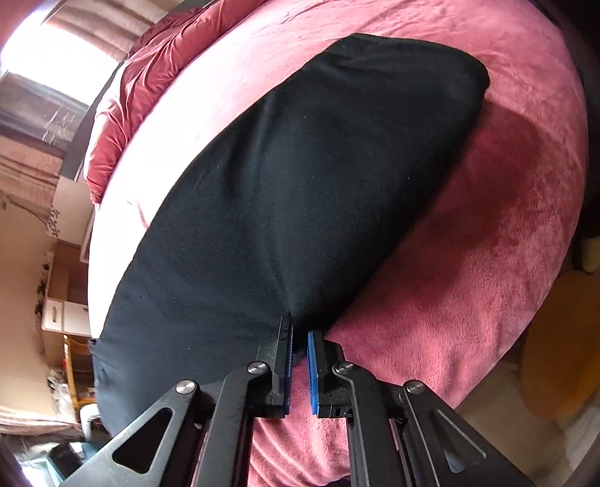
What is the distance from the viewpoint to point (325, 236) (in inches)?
5.44

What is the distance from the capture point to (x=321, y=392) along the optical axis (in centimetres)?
6.9

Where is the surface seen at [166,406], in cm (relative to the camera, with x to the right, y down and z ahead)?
(-4.1, 4.6, 5.4)

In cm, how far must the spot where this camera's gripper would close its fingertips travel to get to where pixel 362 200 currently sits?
8.2

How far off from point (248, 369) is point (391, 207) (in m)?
0.112

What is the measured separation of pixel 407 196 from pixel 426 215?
0.059ft

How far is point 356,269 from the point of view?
134mm

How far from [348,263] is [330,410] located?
86mm

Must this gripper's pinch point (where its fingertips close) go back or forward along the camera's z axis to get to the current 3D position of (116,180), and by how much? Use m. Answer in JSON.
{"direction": "forward", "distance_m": 0.443}

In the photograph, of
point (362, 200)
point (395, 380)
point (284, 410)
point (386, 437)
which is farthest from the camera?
point (362, 200)

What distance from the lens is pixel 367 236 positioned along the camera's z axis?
130mm

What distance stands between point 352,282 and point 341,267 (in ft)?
0.037

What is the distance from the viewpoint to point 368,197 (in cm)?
12.9

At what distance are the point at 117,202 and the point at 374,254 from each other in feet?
1.987

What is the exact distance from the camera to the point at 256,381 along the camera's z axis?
0.236 feet

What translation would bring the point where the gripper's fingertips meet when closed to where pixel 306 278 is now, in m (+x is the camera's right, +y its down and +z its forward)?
(0.005, -0.026, 0.010)

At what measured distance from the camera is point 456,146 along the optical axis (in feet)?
0.373

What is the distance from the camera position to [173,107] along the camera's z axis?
0.401 meters

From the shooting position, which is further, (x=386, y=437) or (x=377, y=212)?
(x=377, y=212)

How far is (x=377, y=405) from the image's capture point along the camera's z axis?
56mm

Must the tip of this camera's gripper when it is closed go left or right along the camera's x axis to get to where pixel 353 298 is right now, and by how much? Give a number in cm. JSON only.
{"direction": "right", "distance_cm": 3.3}

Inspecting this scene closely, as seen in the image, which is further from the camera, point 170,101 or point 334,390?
point 170,101

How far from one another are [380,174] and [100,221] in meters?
0.884

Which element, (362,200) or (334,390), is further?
(362,200)

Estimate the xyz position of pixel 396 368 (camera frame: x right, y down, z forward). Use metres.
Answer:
(0.055, 0.059, 0.110)

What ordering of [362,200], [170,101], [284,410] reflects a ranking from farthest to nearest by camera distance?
[170,101], [362,200], [284,410]

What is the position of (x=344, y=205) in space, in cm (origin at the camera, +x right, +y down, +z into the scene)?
(2.9, -3.4, 13.6)
